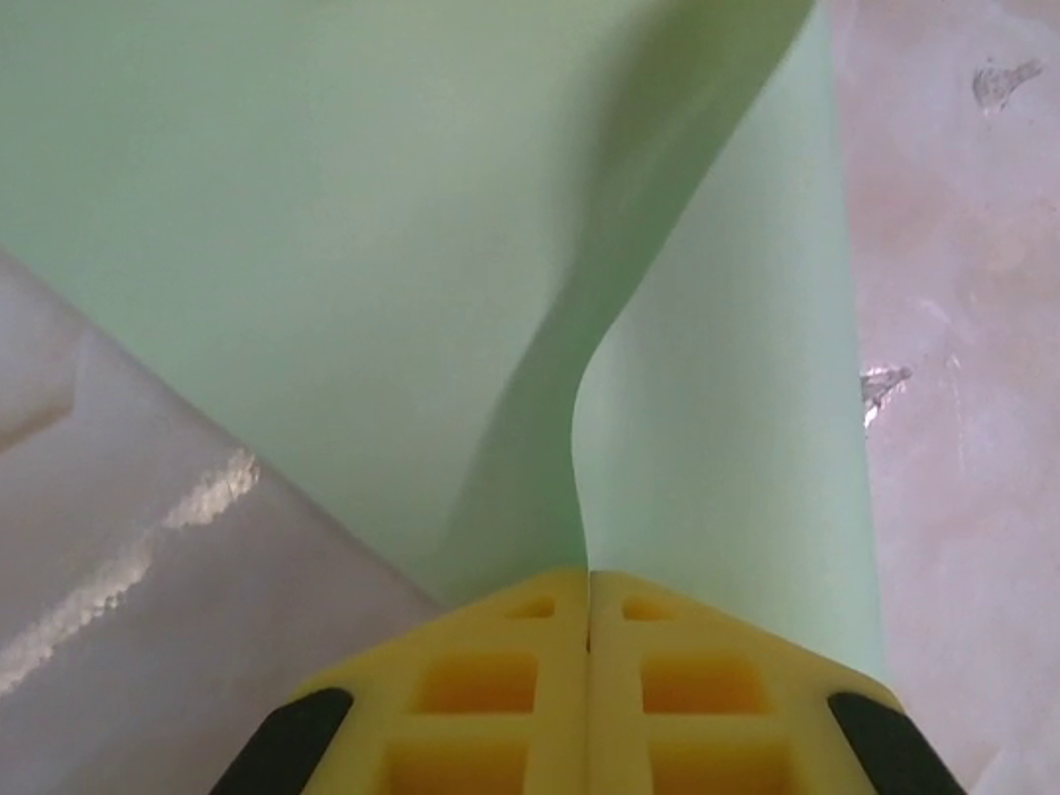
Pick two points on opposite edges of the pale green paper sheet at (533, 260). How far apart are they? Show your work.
True span ≈ 10.5 cm
Edges: (24, 260), (846, 260)
Apparent span = 846 − 24 = 822 px
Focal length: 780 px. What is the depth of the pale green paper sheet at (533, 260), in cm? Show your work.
Depth = focal length × true span ÷ apparent span = 780 × 10.5 ÷ 822 = 10.0 cm
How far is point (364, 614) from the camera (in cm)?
9.7
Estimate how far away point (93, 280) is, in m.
0.09
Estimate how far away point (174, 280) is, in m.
0.09
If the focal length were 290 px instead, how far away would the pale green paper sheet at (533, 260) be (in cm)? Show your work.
Depth = focal length × true span ÷ apparent span = 290 × 10.5 ÷ 822 = 3.7 cm
